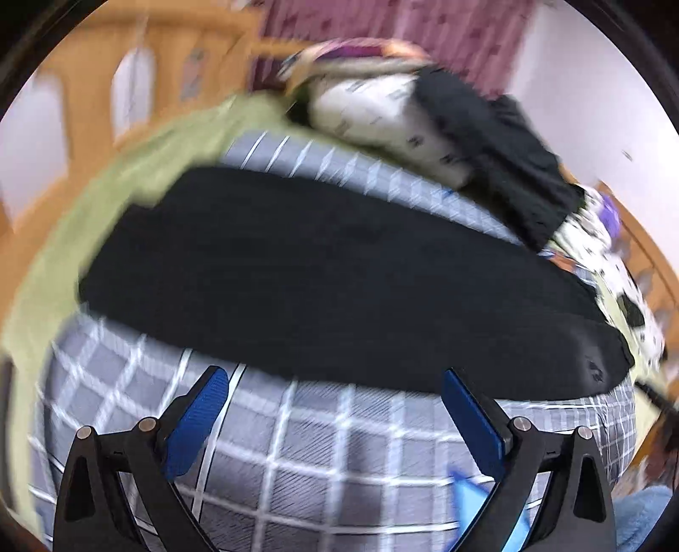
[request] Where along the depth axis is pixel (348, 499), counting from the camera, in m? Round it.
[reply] The camera is 0.13 m from pixel (348, 499).
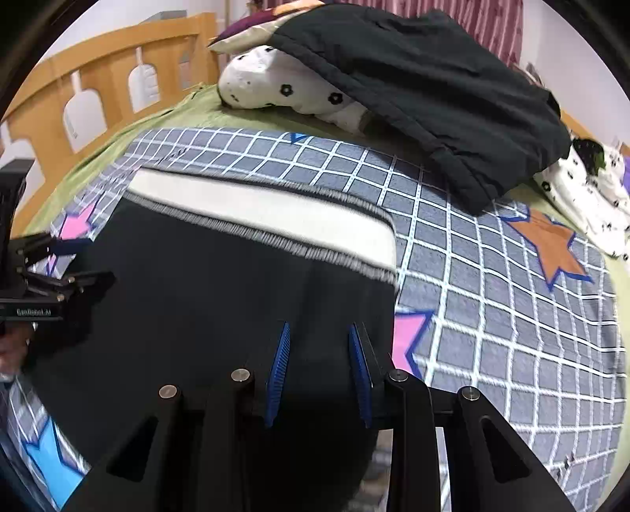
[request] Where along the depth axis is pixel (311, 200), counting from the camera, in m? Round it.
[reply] The camera is 0.16 m from pixel (311, 200).
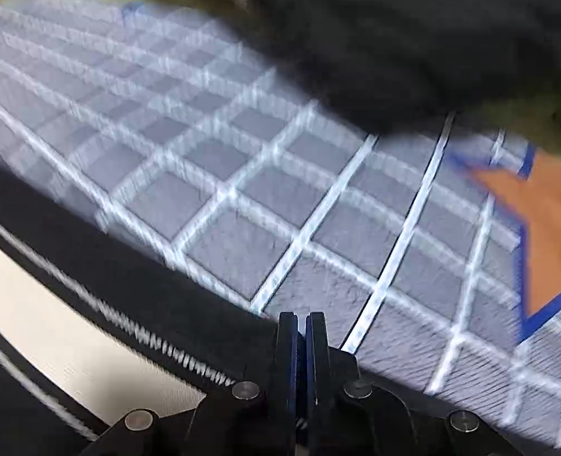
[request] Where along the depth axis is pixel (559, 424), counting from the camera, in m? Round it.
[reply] The camera is 0.11 m from pixel (559, 424).
